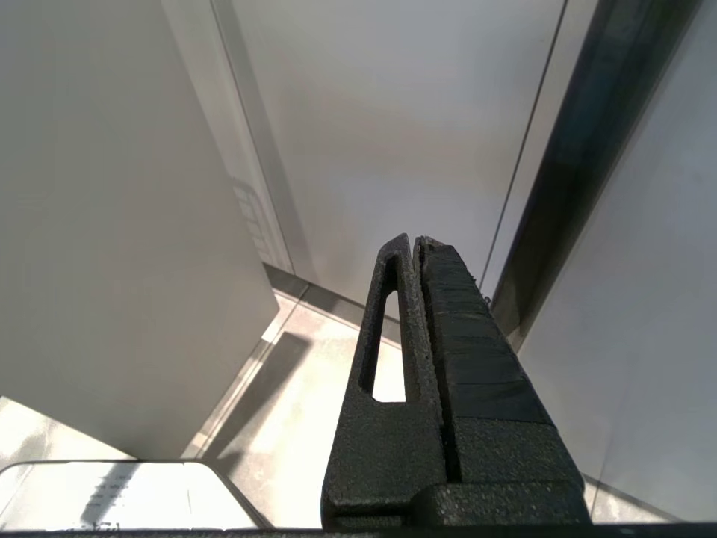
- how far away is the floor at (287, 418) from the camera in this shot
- It's 75.3 centimetres away.
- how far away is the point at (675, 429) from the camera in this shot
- It's 43.9 centimetres away.
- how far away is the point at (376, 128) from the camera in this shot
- It's 45.1 centimetres away.
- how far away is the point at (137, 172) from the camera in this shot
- It's 40.5 centimetres away.
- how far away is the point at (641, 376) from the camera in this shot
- It's 41.1 centimetres away.
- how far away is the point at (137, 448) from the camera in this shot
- It's 58.1 centimetres away.
